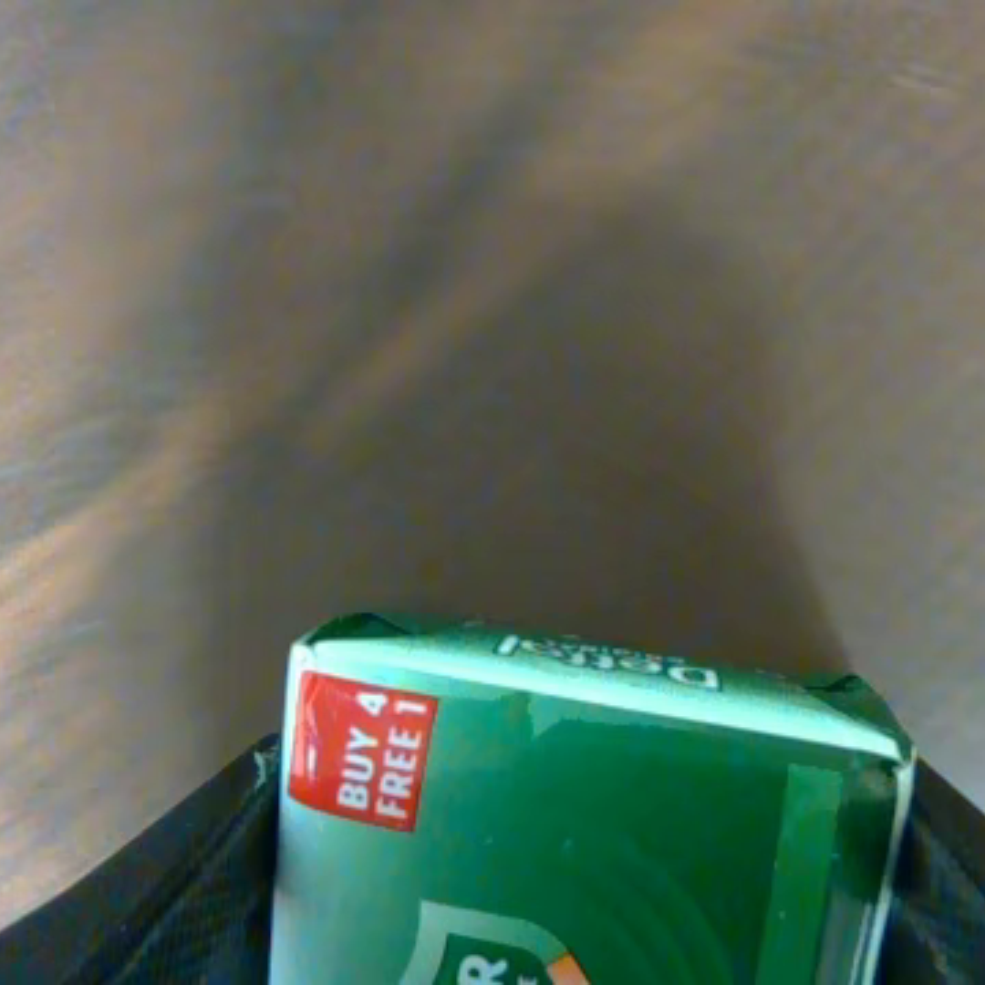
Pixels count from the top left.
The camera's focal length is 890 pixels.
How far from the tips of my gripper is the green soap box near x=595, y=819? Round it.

2 cm

